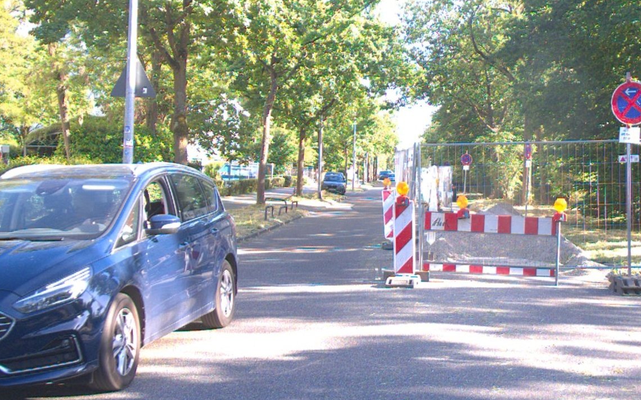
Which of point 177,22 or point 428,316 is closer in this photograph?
point 428,316

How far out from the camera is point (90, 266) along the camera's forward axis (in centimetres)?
682

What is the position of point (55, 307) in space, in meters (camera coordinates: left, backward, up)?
(1.83, -6.54, -0.71)

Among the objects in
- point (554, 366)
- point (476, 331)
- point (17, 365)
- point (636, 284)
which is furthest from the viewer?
point (636, 284)

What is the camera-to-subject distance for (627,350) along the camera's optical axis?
8.01 m

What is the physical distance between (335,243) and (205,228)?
12.7 meters

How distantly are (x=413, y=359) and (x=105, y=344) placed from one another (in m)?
2.50

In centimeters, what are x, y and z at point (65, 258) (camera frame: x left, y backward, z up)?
(186, -685, -40)

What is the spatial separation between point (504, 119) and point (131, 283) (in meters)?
47.9

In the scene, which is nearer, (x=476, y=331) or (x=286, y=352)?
(x=286, y=352)

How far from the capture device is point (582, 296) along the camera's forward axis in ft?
39.1

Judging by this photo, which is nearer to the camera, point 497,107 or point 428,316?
point 428,316

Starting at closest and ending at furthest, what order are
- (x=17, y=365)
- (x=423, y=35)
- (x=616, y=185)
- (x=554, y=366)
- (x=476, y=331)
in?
(x=17, y=365) < (x=554, y=366) < (x=476, y=331) < (x=616, y=185) < (x=423, y=35)

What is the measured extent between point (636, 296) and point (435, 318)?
372 cm

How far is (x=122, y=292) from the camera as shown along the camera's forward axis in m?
6.87

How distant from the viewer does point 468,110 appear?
62175 millimetres

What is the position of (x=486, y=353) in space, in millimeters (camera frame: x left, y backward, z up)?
(-1454, -7863, -1278)

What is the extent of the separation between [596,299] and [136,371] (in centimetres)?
675

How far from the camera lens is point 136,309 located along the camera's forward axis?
23.2ft

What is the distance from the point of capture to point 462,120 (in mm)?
65100

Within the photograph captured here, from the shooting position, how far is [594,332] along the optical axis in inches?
354

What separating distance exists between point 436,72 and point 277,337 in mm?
44502

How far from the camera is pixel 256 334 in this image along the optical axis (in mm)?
9086
